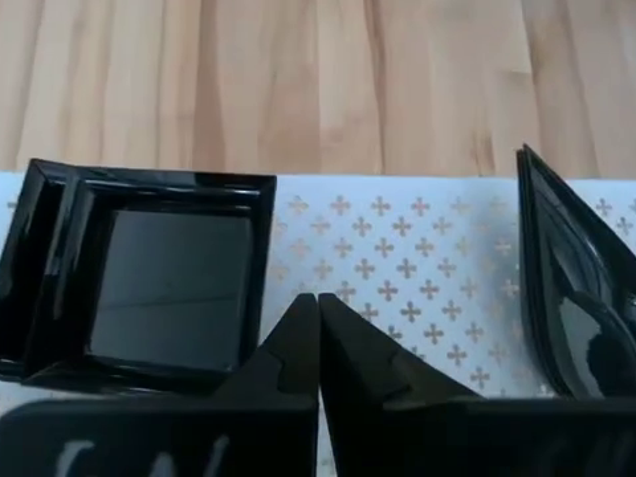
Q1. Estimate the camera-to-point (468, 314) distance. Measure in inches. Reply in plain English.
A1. Point (468, 314) is at a depth of 6.4 inches.

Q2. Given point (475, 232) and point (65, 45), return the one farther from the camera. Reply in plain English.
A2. In terms of distance to the camera, between point (475, 232) and point (65, 45) the larger belongs to point (65, 45).

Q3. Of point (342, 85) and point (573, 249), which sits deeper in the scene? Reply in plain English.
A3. Depth comparison of point (342, 85) and point (573, 249): the farther is point (342, 85).

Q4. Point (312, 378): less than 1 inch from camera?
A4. No

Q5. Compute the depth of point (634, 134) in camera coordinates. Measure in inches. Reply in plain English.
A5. The camera is separated from point (634, 134) by 15.1 inches.

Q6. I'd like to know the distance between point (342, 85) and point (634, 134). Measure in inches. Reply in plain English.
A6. Point (342, 85) and point (634, 134) sit about 10.0 inches from each other.

